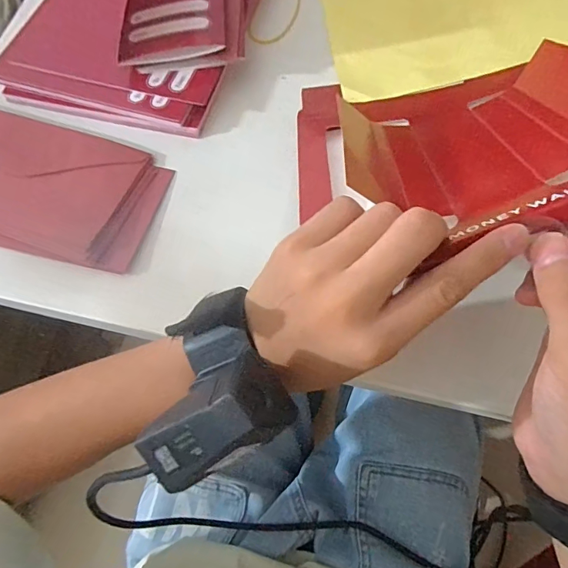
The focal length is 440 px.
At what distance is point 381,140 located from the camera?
295 millimetres

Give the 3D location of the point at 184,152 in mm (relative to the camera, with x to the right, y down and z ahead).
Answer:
(-75, -100, 353)

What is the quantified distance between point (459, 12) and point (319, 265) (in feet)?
1.106

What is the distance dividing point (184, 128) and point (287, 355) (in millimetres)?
239

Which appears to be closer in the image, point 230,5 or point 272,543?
point 272,543

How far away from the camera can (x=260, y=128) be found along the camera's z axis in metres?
0.366

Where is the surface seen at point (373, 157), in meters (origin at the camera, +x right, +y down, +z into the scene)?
(0.060, -0.080, 0.287)

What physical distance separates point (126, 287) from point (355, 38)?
0.283m

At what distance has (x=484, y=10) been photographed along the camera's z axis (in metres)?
0.379

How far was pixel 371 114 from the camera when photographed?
1.051ft

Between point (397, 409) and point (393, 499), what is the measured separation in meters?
0.073

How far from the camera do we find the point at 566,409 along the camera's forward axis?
155 millimetres

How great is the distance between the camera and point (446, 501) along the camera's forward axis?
344 mm

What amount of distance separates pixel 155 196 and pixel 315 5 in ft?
0.758

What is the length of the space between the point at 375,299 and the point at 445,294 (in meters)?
0.027

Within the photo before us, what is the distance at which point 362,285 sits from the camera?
0.536 ft

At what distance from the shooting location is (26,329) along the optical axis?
1.918 ft

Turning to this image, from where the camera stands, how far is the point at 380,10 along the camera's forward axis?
39.8 centimetres

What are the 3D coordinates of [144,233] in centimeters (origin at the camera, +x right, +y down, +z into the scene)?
(-10.0, -3.5, 32.9)
